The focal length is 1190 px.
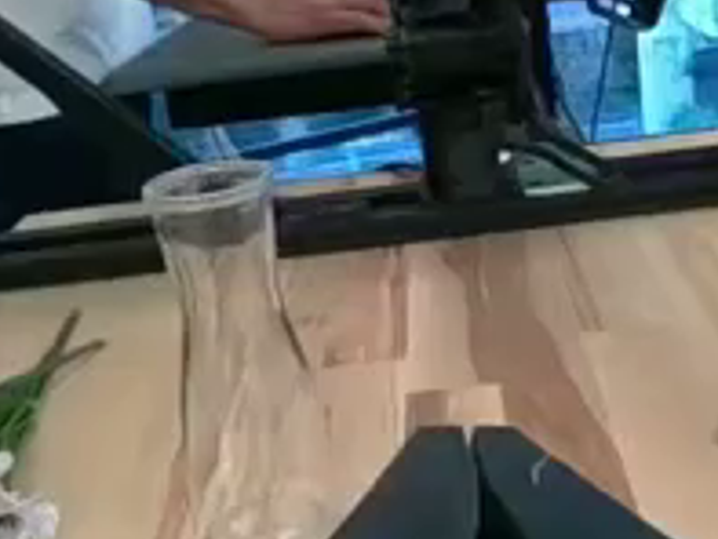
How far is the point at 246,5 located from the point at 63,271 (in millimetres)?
338

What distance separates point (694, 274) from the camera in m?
0.646

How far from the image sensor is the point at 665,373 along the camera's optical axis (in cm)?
54.1

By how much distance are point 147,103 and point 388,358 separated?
642 mm

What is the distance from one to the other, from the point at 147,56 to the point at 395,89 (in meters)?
0.580

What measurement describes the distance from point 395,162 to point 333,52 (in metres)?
0.214

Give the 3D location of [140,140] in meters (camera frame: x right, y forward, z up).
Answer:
(-0.139, 0.761, 0.083)

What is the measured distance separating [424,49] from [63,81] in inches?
9.01

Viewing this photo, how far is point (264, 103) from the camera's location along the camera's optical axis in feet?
3.759

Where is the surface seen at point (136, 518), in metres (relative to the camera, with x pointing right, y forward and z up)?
(-0.090, 0.481, -0.101)

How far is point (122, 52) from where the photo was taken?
4.007ft

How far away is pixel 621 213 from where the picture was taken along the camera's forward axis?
0.758m

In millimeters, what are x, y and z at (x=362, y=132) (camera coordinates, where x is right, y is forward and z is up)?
(4, 1156, 133)

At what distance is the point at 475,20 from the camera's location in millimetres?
714

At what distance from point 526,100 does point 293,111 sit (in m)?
0.426

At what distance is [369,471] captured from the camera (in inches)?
19.33

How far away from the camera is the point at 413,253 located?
74.4 centimetres

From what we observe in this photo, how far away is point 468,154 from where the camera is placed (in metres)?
0.758
